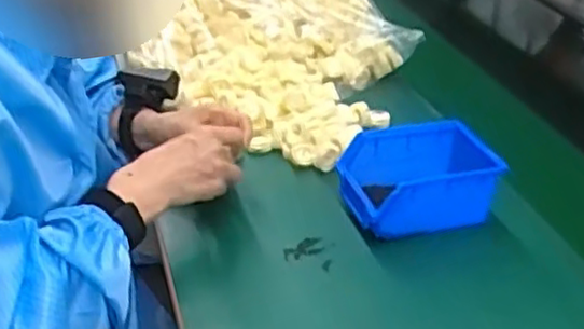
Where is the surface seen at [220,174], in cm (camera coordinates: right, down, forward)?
(-6.8, 0.9, 71.9)

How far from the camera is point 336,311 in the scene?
660 mm

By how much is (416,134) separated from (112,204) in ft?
1.093

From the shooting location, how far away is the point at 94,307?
638 millimetres

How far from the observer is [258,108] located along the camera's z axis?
923 millimetres

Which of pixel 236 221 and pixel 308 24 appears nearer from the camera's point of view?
pixel 236 221

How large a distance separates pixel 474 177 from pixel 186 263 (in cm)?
29.5

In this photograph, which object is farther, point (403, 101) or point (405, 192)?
point (403, 101)

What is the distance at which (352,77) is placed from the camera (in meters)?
1.039

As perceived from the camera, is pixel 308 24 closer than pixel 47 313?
No

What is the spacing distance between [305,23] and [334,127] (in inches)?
8.74

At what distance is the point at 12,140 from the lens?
1.959 feet

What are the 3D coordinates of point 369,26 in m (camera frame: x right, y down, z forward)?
(0.111, -0.198, 1.100)

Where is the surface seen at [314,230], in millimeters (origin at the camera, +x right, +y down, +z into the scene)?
(22, 66, 758)

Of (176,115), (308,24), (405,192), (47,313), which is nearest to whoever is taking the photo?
(47,313)

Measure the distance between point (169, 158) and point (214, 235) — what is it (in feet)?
0.347

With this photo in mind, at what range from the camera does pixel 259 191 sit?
839 mm

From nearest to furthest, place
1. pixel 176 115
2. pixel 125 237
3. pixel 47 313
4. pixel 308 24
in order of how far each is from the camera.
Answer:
pixel 47 313 < pixel 125 237 < pixel 176 115 < pixel 308 24

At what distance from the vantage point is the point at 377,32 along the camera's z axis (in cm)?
106.6

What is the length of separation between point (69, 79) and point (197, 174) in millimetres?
177

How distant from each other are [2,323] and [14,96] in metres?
0.185

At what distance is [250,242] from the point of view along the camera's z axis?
753 mm

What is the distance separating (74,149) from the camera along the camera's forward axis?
2.189 feet
